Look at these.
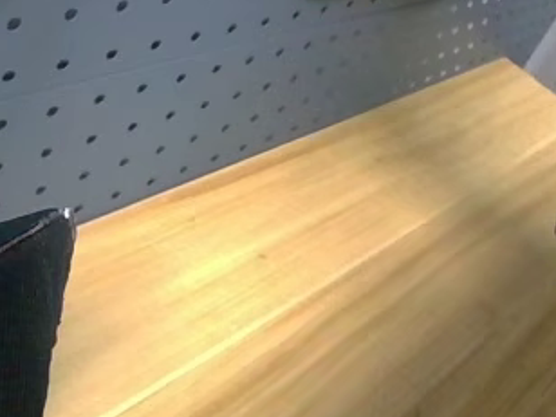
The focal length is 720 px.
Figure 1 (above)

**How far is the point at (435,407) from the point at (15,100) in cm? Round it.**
25 cm

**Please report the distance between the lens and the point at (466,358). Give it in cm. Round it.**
40 cm

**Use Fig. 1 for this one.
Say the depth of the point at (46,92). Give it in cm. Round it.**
29 cm

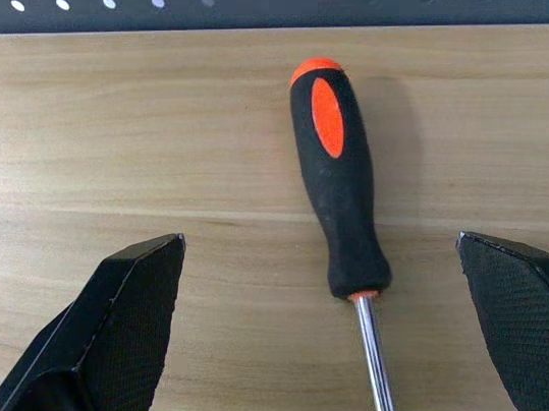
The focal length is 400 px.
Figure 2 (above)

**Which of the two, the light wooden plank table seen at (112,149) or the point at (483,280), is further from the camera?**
the light wooden plank table seen at (112,149)

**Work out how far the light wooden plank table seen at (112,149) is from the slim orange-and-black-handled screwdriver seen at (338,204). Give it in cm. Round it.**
10 cm

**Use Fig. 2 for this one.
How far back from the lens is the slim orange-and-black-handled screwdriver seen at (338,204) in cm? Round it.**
13 cm

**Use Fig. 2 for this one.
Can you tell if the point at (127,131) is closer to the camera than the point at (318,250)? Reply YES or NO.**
NO

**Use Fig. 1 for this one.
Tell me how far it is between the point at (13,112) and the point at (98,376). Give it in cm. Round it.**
12 cm

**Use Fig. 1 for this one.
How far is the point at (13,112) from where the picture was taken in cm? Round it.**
28 cm

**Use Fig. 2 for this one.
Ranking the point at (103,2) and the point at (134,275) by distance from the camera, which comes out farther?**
the point at (103,2)

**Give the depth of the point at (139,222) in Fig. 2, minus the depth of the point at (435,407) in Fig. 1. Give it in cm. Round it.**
-22 cm

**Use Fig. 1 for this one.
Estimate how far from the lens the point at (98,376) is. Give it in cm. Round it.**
32 cm

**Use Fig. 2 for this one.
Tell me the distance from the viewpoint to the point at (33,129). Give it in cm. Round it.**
18 cm

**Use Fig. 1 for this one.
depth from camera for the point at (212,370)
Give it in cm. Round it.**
34 cm

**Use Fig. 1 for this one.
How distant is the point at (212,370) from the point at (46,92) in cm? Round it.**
15 cm

